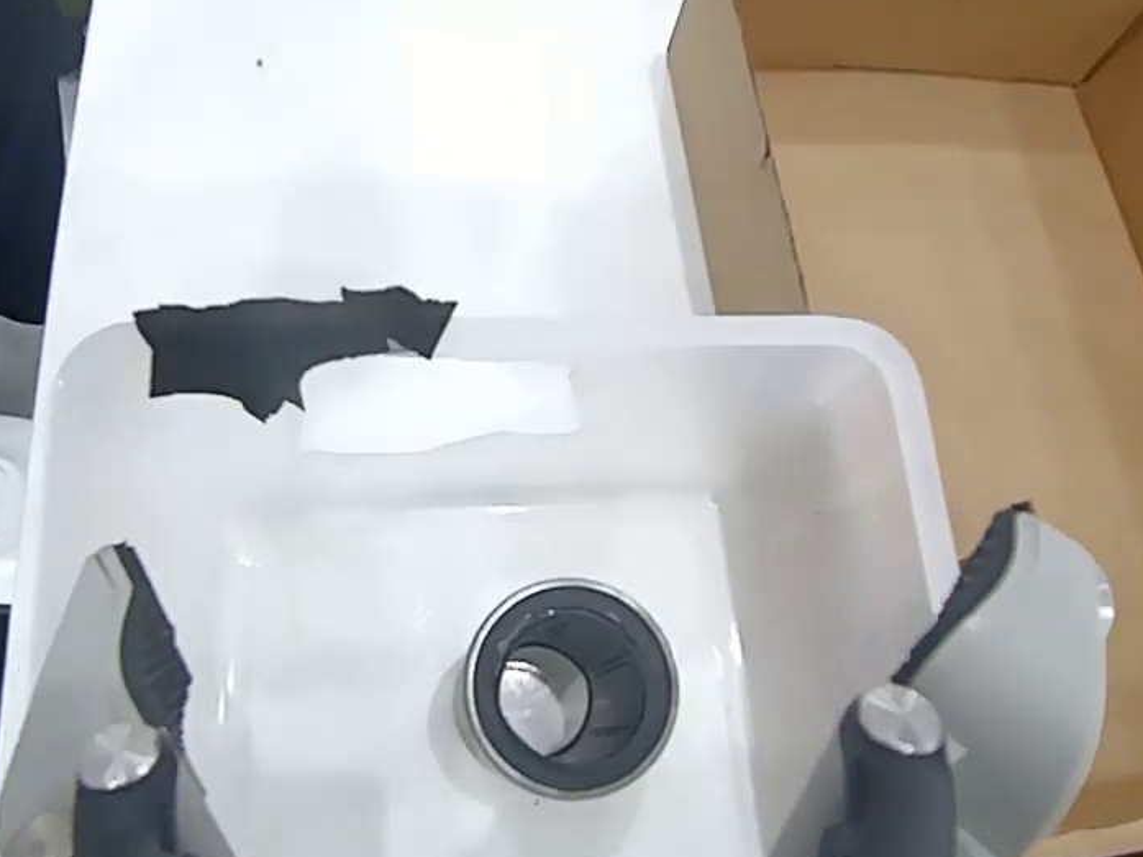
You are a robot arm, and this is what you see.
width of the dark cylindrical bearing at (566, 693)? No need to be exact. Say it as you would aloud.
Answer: fifty-one millimetres
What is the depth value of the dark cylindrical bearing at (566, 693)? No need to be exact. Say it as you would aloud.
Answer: two hundred forty-six millimetres
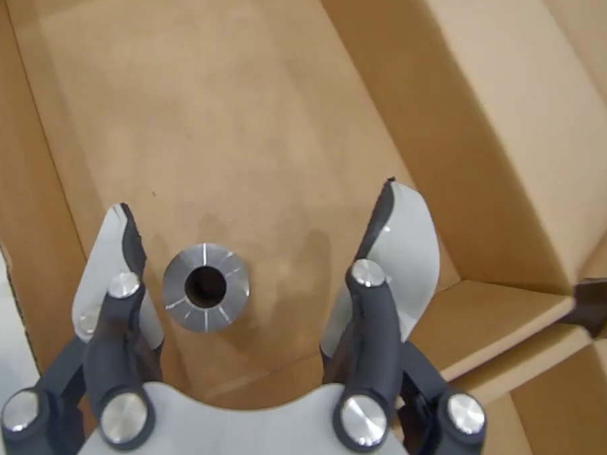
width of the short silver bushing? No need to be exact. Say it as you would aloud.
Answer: thirty-six millimetres
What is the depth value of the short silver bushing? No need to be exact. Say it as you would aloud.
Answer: one hundred forty-one millimetres
